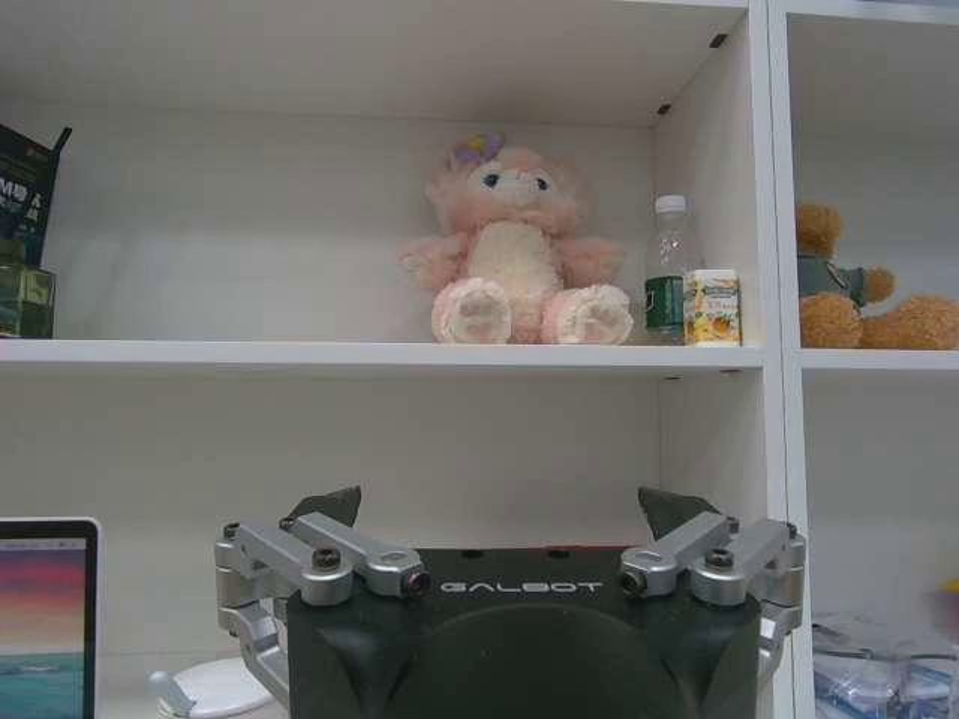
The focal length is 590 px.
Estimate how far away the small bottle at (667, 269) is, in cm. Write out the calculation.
Actual size ≈ 4.7 cm
Edges: (646, 269), (691, 269)
Size in the image = 691 - 646 = 45 px
Distance from the camera = focal length · actual size / size in the image = 590 · 4.7 / 45 = 61.6 cm
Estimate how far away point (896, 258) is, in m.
0.82
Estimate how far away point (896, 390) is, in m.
0.80
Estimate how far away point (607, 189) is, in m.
0.78
